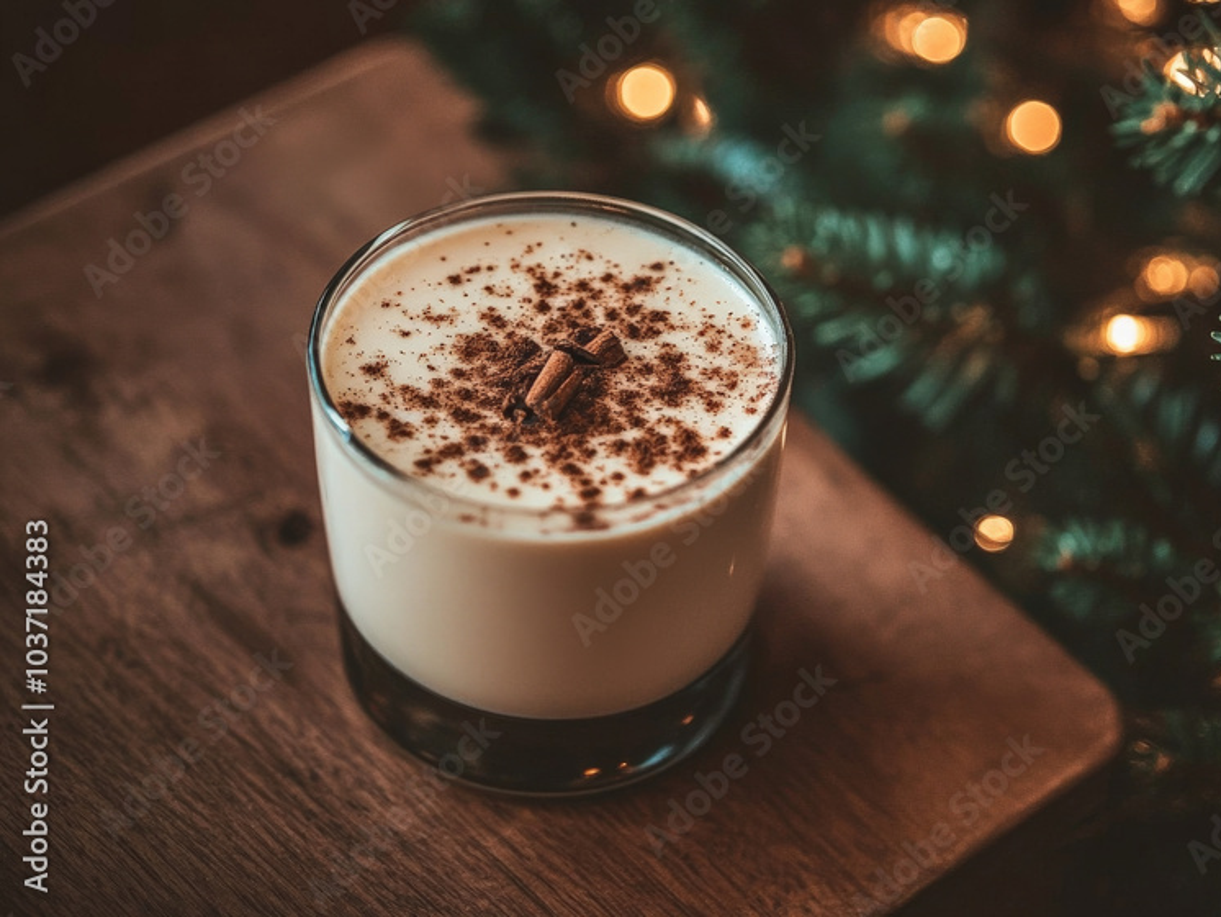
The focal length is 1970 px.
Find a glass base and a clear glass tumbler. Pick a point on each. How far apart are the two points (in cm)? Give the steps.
Glass base: at (540, 737), depth: about 37.9 cm
Clear glass tumbler: at (544, 585), depth: about 34.1 cm
Gap across the image: about 3.2 cm
Depth gap = 37.9 - 34.1 = 3.8 cm
Total distance = sqrt(gap across the image^2 + depth gap^2) = sqrt(3.2^2 + 3.8^2) = 5.0 cm
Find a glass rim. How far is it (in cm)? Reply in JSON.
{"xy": [555, 205], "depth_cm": 38.6}
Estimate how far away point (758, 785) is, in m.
0.401
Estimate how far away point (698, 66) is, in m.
0.498
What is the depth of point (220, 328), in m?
0.463
